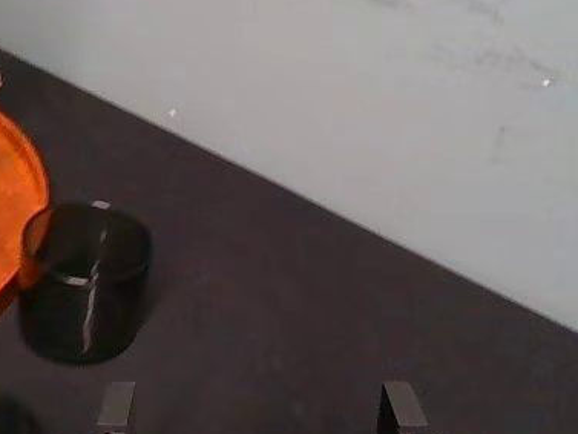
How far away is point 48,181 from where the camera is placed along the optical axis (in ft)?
1.38

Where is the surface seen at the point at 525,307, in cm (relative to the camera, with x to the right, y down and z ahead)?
(17.6, 6.8, 46.6)

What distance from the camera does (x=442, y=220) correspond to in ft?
1.55

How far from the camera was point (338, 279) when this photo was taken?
0.43 metres

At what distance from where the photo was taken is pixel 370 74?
0.45 metres

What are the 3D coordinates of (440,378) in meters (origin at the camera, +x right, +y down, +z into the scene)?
(0.092, 0.098, 0.375)

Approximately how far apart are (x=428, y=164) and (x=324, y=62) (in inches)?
4.29

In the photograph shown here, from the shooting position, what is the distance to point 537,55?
1.318 feet

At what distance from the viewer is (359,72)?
448 millimetres

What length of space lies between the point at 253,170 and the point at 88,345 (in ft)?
0.84

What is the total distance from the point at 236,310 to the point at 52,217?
0.12 metres

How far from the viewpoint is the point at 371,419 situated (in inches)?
13.06

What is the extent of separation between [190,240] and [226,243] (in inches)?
0.99

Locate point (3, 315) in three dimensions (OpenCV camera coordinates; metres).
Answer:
(-0.153, 0.053, 0.312)

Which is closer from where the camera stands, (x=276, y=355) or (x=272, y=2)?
(x=276, y=355)

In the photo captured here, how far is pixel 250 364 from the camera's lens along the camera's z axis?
1.106ft

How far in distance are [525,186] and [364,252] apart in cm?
12.2

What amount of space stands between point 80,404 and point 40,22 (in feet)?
1.30

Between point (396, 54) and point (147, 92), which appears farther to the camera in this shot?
point (147, 92)

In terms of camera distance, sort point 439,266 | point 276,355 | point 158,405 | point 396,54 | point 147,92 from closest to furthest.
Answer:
point 158,405 < point 276,355 < point 396,54 < point 439,266 < point 147,92

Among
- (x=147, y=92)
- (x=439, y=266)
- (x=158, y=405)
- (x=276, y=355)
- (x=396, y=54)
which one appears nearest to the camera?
(x=158, y=405)

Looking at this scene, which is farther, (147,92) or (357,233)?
(147,92)

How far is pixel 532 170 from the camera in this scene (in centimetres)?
43.4
